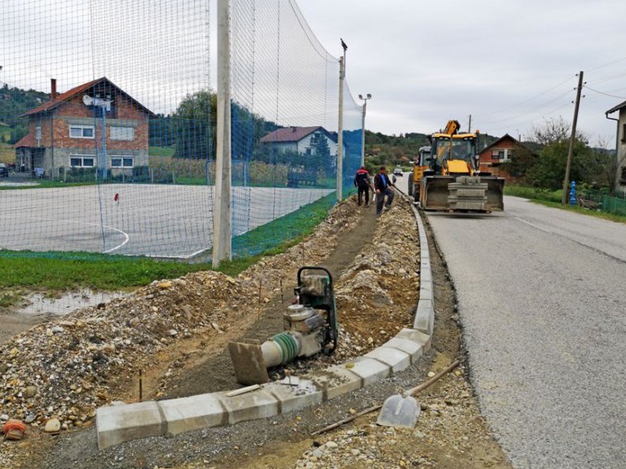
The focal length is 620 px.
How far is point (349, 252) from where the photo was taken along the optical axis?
12622mm

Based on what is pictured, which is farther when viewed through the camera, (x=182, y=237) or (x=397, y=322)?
(x=182, y=237)

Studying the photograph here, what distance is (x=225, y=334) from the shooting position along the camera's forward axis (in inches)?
251

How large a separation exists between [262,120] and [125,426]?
31.3 ft

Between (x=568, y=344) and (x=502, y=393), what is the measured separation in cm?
156

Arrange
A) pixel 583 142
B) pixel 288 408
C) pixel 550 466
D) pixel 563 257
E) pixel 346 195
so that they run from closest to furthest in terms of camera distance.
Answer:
pixel 550 466 → pixel 288 408 → pixel 563 257 → pixel 346 195 → pixel 583 142

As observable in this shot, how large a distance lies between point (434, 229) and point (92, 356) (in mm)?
12292

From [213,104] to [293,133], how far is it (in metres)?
6.22

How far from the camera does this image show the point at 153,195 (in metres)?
13.3

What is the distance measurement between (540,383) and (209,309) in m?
3.66

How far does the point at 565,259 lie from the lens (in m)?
10.9

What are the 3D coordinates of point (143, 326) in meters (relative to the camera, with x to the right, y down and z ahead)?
(-1.64, 0.89, 5.99)

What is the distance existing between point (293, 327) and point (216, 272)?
3.40 meters

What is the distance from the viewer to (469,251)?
12.1 meters

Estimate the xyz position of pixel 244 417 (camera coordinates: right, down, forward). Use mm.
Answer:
(-458, 1217, 4105)

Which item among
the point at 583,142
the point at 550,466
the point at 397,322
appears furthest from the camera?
the point at 583,142

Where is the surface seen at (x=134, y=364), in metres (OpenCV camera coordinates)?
(-1.56, 1.13, 5.39)

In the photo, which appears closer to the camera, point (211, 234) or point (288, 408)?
point (288, 408)

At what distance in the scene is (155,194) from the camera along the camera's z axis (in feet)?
43.0

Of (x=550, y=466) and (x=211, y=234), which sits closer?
(x=550, y=466)

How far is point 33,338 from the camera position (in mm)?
5201

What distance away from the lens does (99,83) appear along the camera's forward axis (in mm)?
11237

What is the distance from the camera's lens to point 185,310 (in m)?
6.65
